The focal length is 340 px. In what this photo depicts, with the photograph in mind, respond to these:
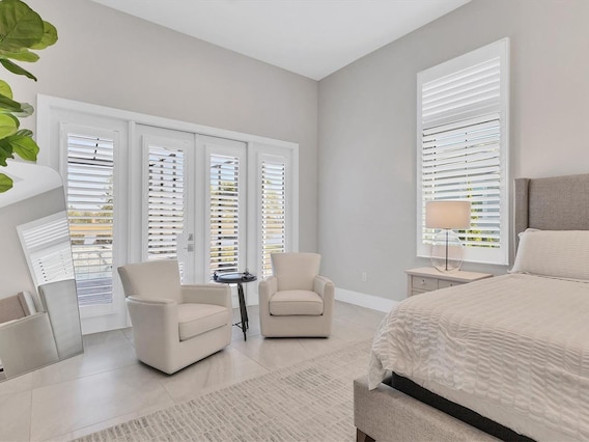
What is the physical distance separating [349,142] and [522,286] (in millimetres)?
3342

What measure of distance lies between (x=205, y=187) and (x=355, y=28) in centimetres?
262

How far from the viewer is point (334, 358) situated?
2896 millimetres

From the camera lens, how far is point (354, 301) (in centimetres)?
485

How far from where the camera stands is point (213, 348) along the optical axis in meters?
2.92

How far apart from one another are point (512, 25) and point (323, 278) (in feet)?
10.0

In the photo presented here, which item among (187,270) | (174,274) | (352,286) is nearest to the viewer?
(174,274)

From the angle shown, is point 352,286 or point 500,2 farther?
point 352,286

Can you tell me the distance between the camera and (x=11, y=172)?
2907 millimetres

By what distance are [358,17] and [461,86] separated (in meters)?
1.38

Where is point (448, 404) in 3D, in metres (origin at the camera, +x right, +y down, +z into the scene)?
(0.66, 0.78, 1.45)

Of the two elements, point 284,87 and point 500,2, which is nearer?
point 500,2

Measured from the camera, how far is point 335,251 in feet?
17.0

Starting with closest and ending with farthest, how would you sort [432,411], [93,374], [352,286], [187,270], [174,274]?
[432,411]
[93,374]
[174,274]
[187,270]
[352,286]

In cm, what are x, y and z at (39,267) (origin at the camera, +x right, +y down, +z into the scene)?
(-217, 39, 294)

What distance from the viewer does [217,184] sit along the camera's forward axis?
442cm

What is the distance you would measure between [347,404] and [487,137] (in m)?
2.82

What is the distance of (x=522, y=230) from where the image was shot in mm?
3012

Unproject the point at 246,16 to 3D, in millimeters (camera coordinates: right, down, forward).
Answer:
(-534, -2276, 3802)

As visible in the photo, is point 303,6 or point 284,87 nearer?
point 303,6

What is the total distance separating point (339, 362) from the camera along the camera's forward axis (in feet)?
9.23

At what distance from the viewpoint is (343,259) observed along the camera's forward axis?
505 cm

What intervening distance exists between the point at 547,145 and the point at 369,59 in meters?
2.56
